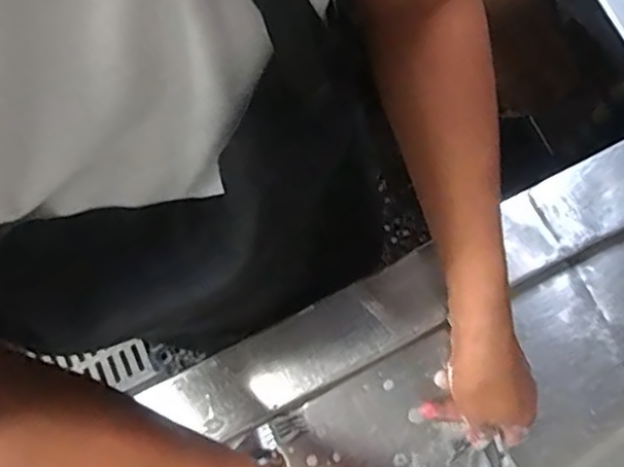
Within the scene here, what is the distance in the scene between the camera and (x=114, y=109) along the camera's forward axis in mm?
257

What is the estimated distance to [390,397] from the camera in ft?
1.860

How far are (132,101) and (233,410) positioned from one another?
1.205 feet

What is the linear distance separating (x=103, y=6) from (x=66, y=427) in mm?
267

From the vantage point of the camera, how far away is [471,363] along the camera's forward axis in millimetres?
437

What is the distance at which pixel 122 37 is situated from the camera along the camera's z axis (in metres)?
0.229

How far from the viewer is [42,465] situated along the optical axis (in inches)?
14.73

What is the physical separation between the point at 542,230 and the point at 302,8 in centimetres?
38.1

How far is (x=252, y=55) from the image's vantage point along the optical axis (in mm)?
261

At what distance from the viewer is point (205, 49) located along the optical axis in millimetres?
253

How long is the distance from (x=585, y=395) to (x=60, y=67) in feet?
1.666

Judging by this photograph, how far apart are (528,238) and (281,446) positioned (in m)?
0.299

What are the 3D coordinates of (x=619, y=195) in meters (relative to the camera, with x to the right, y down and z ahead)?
(0.290, -0.036, 0.537)

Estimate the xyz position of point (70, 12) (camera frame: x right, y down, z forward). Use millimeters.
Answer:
(-79, -74, 214)

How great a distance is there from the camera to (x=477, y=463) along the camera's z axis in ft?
1.752

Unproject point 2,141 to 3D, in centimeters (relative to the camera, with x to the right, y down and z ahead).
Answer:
(-11.0, -3.4, 23.7)

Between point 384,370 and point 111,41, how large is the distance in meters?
0.420

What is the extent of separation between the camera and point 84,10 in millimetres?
216
